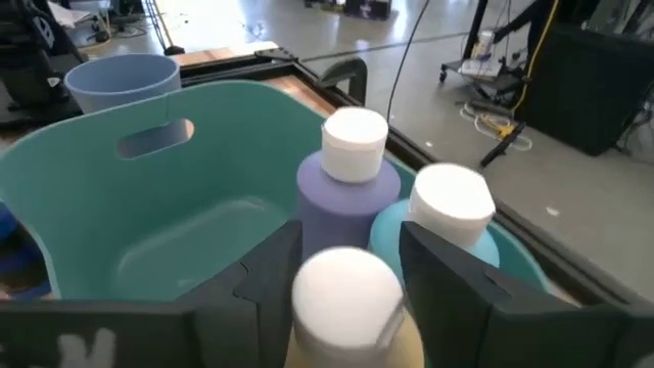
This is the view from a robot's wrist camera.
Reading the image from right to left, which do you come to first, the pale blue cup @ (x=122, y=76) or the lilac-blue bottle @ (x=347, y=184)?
The lilac-blue bottle
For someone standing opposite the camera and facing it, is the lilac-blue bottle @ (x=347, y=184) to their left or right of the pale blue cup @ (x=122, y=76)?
Left
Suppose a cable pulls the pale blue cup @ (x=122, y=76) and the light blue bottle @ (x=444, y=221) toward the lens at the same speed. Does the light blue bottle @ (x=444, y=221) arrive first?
Yes
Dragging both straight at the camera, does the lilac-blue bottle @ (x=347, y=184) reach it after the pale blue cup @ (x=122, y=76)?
No
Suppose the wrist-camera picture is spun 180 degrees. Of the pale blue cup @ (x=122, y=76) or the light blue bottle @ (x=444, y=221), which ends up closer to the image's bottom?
The pale blue cup
